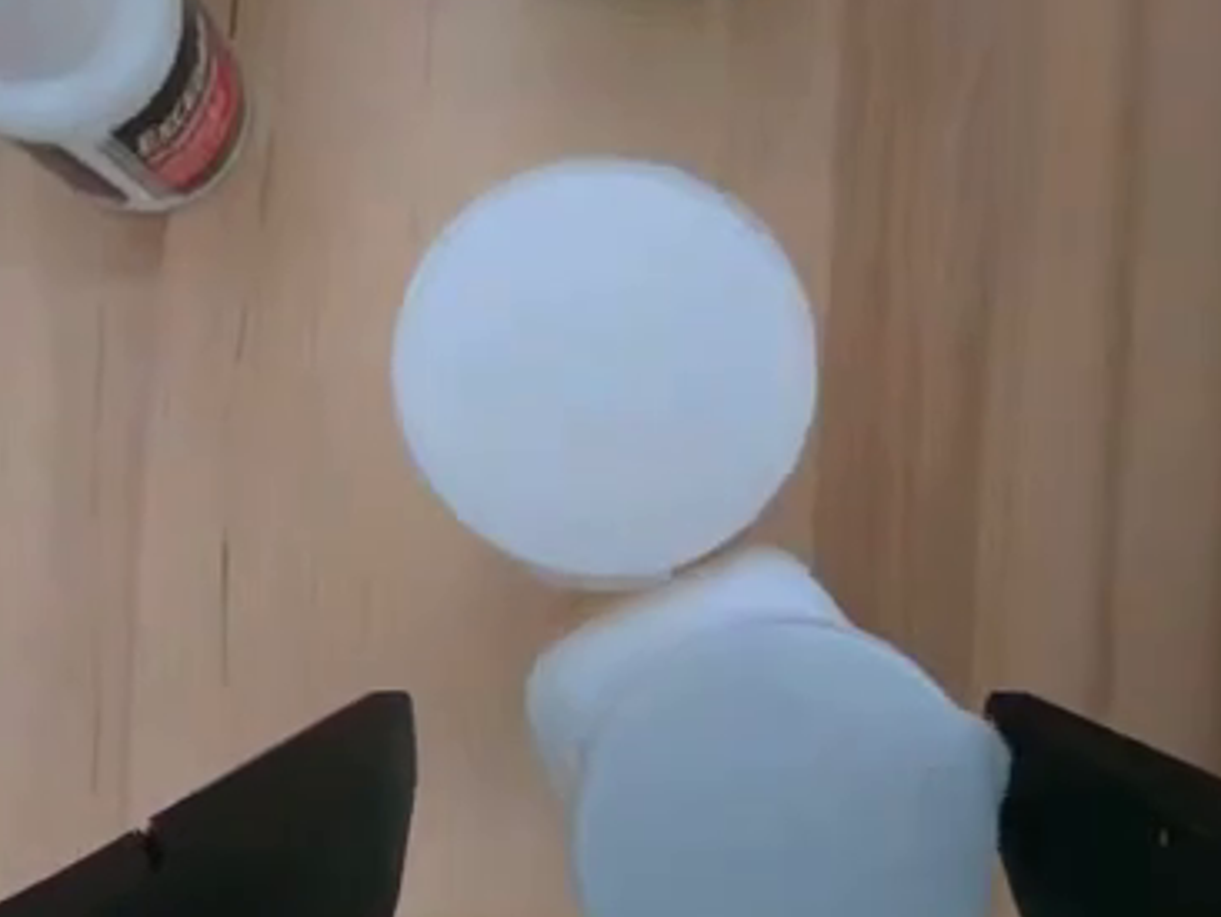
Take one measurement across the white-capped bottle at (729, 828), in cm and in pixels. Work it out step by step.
True size ≈ 3.8 cm
Edge pixels: (578, 904), (966, 710)
Size in the image = √((966 − 578)² + (904 − 710)²) = 434 px
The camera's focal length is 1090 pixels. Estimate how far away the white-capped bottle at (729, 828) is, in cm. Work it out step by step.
Distance from the camera = focal length × true size ÷ size in the image = 1090 × 3.8 ÷ 434 = 9.5 cm
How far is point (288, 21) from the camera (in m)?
0.18
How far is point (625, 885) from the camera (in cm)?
9.2
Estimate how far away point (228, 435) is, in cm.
17.8
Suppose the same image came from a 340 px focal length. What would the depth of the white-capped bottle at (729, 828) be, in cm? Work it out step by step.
Distance from the camera = focal length × true size ÷ size in the image = 340 × 3.8 ÷ 434 = 3.0 cm
